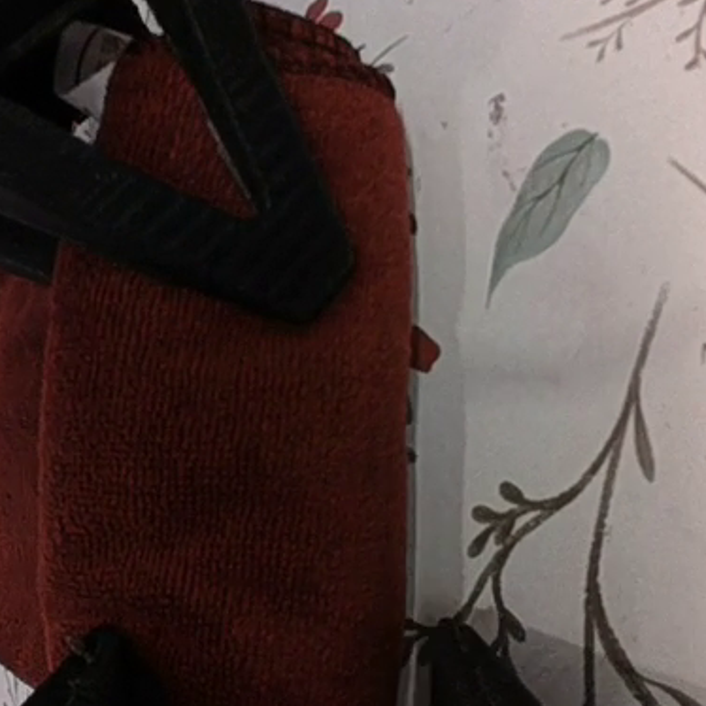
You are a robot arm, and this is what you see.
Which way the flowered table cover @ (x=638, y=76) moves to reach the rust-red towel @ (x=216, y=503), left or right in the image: left.
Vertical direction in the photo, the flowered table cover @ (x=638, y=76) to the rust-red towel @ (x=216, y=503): down.
